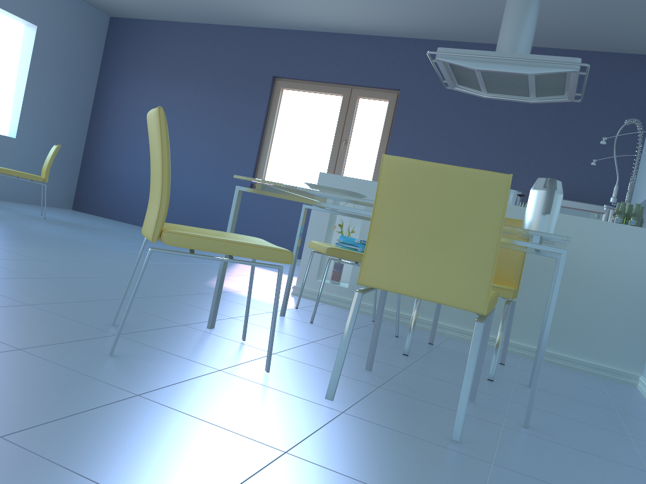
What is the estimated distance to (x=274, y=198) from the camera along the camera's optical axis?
6.10 meters

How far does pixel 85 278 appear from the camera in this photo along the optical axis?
8.62ft

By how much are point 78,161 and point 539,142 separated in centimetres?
546

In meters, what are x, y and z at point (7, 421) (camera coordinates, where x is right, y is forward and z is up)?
(-0.58, 1.03, -0.33)

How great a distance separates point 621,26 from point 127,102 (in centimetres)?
538

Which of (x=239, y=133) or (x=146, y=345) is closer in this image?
(x=146, y=345)

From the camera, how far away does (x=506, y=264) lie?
8.62ft

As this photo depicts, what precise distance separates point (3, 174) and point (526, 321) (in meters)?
4.78

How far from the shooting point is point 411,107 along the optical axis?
559 centimetres

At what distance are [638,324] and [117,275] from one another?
8.81ft

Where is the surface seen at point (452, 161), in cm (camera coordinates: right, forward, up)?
(125, 542, 78)

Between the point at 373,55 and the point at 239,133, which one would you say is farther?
the point at 239,133

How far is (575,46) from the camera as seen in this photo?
4987 millimetres

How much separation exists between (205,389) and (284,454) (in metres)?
0.37

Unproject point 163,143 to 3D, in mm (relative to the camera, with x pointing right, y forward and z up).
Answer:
(-440, 1539, 272)

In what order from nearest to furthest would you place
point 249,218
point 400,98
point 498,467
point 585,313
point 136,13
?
point 498,467 → point 585,313 → point 400,98 → point 249,218 → point 136,13

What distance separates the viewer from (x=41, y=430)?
1.02 meters

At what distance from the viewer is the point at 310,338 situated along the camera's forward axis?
234cm

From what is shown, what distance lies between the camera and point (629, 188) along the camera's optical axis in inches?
153

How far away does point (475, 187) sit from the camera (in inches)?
56.4

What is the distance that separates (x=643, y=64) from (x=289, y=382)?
15.5 feet

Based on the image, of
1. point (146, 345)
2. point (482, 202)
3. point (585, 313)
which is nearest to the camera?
point (482, 202)

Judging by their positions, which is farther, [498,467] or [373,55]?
[373,55]
